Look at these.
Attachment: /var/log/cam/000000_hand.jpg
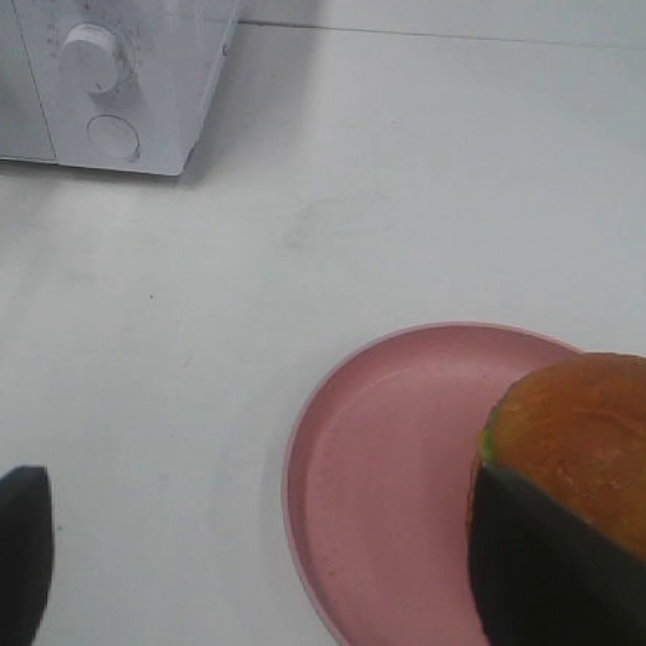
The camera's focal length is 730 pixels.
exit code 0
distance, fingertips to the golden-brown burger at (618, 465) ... 19.0 centimeters.
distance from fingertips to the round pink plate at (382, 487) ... 26.6 centimeters.
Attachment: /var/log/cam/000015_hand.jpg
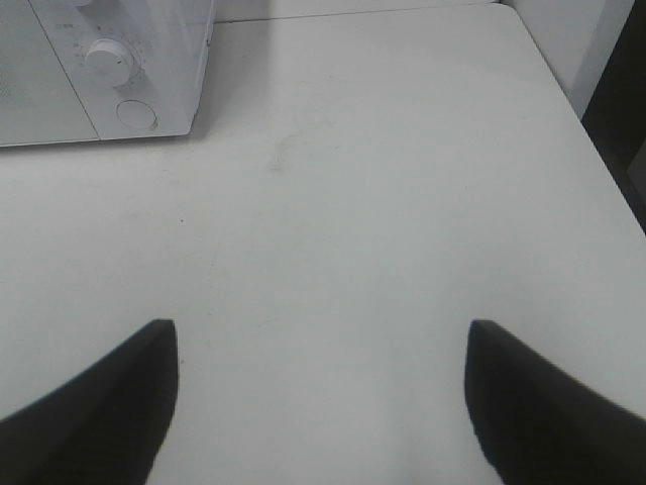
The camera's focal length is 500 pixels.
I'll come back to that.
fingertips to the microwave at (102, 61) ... 18.0 centimeters to the left, 4.6 centimeters up and 35.5 centimeters forward.
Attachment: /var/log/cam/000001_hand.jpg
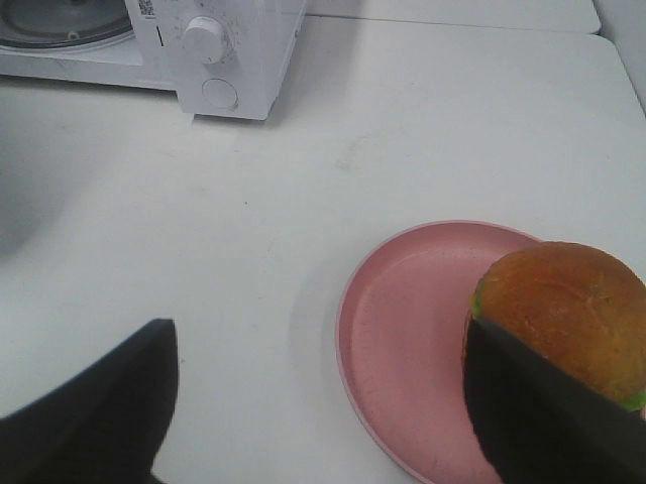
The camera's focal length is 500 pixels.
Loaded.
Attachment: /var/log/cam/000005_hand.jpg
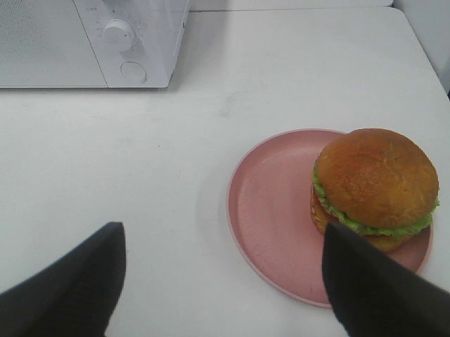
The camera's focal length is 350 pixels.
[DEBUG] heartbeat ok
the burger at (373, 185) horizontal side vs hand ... Right.
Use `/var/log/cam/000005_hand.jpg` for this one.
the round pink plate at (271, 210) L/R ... Right.
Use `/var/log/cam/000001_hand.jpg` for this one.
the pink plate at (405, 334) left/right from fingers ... 6.6 centimeters to the right.
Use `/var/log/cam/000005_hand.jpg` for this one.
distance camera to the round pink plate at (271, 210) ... 39.6 centimeters.
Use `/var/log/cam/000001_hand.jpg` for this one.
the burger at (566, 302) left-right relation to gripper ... Right.
